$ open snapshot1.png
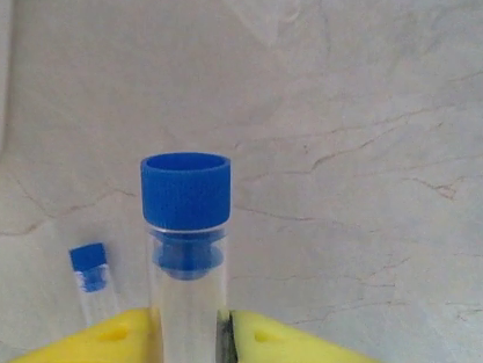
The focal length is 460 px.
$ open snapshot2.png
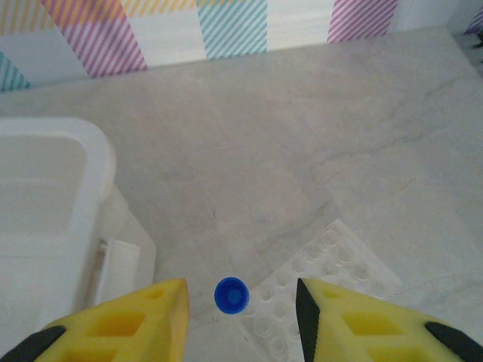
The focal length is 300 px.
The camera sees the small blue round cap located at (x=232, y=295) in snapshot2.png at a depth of 13 centimeters.
